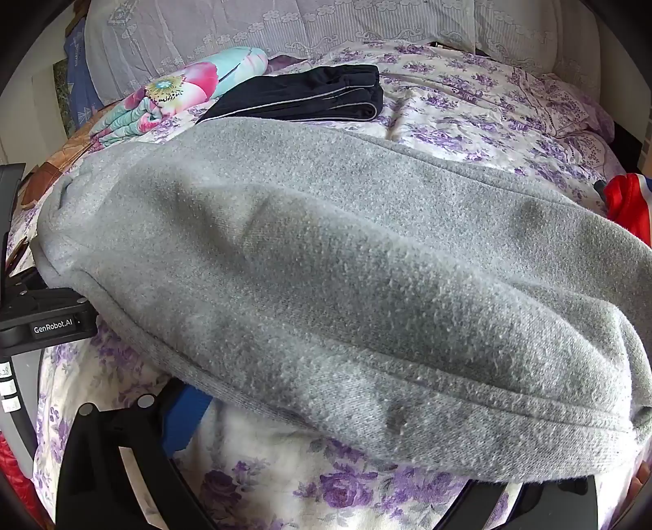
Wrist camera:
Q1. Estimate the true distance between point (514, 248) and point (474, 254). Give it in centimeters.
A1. 2.7 cm

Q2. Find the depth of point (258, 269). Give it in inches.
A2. 3.5 in

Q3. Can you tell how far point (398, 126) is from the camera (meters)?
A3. 0.246 m

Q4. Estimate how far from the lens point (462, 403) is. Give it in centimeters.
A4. 6.1 cm

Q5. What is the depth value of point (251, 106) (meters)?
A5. 0.273 m

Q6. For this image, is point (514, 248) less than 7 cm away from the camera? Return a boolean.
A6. false

